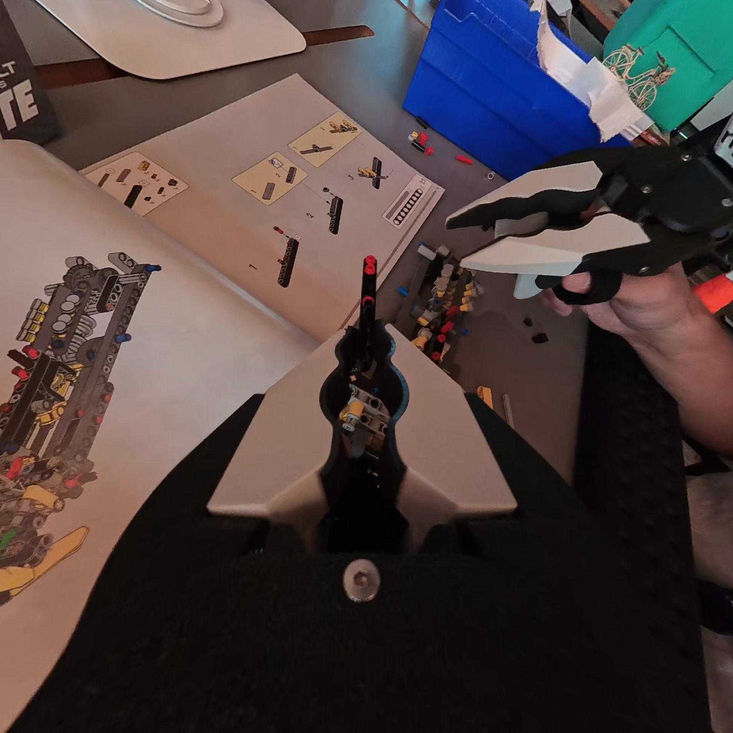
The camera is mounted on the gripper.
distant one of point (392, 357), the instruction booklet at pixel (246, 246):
the instruction booklet at pixel (246, 246)
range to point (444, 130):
38.7 centimetres
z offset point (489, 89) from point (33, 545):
21.5 centimetres
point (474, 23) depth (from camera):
29.9 centimetres
